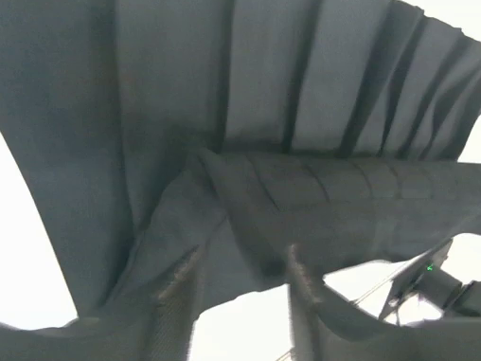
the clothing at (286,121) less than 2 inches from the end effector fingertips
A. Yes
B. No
B
